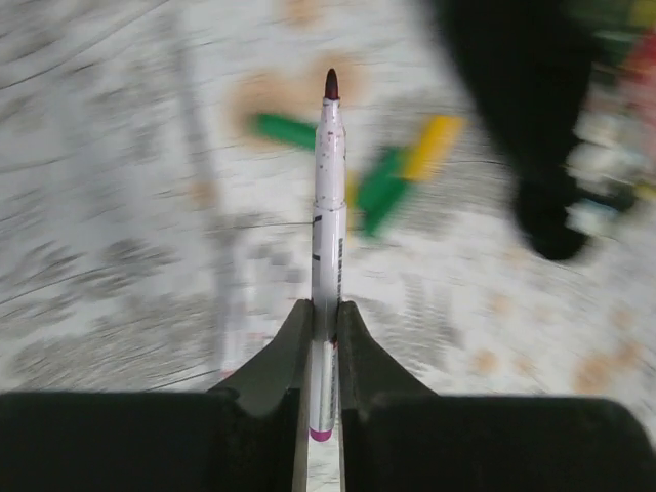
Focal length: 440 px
- What's the camera depth reading for the spot at (642, 310)?
- 36.1 cm.
- How far is the spot at (134, 309) from me, looking through this camera?
- 21.8 cm.
- Estimate the camera's range to the spot at (156, 178).
- 21.0 cm.
- Camera distance of the spot at (428, 73)?
- 25.0 cm.
